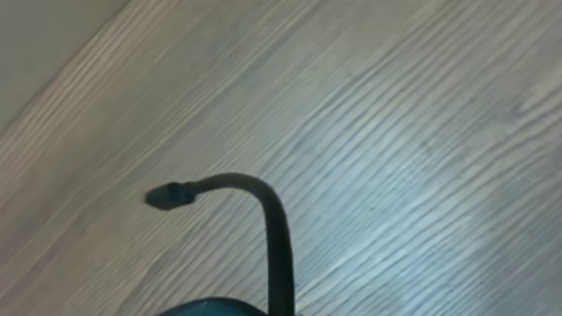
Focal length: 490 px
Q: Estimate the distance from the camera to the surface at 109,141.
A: 54.5 centimeters
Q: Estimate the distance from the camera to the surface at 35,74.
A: 56.5 centimeters
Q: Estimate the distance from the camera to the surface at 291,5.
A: 49.7 centimeters
